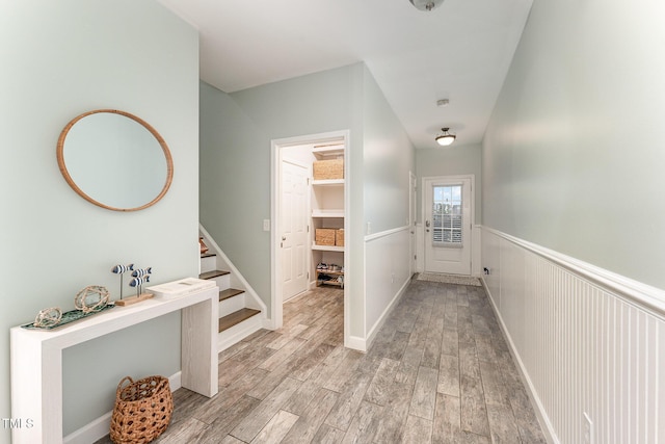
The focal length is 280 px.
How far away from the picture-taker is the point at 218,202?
3258mm

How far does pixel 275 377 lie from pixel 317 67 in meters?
2.70

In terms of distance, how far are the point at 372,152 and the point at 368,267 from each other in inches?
45.0

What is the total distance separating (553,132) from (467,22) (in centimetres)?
112

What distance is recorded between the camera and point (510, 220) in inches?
98.0

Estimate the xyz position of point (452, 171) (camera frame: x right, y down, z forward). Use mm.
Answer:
(2451, -1040, 5695)

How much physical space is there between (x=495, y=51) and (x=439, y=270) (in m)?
4.38

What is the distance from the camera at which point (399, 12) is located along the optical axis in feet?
6.22

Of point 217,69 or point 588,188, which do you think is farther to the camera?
point 217,69

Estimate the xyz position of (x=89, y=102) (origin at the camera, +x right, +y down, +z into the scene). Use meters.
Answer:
(-1.28, -0.63, 1.47)

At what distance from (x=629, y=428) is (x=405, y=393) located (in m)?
1.29

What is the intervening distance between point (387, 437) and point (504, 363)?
137cm

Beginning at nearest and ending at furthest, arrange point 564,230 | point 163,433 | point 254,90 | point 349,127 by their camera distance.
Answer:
point 564,230, point 163,433, point 349,127, point 254,90

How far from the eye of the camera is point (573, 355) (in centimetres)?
124

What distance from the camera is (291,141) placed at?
2.83m

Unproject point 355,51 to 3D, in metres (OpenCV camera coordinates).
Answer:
(0.20, -1.44, 2.36)

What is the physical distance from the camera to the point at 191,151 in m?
2.02

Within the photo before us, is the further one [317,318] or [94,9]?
[317,318]

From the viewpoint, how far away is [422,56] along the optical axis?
2.45 m

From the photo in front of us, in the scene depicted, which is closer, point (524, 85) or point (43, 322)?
point (43, 322)

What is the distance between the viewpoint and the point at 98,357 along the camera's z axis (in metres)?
1.53

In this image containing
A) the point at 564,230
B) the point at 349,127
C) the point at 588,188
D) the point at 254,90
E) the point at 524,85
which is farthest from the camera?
the point at 254,90

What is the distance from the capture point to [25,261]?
1245 mm
